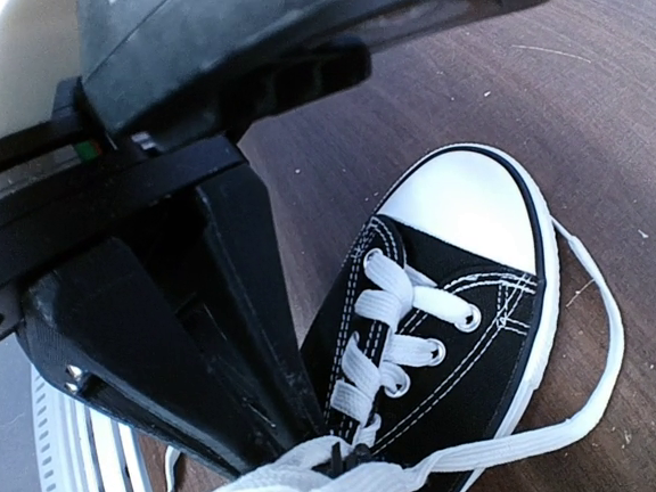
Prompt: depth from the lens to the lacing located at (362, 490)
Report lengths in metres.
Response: I'd estimate 0.066 m.

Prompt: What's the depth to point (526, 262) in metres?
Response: It's about 0.120 m away.

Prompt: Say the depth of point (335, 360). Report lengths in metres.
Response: Approximately 0.125 m.

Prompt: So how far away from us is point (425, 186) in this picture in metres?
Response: Estimated at 0.148 m.

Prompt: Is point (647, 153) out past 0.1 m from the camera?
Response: Yes.

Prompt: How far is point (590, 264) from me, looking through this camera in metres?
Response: It's roughly 0.141 m from the lens.

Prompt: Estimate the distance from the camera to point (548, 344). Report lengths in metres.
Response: About 0.115 m from the camera.

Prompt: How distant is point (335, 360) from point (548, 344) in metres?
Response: It's about 0.074 m.

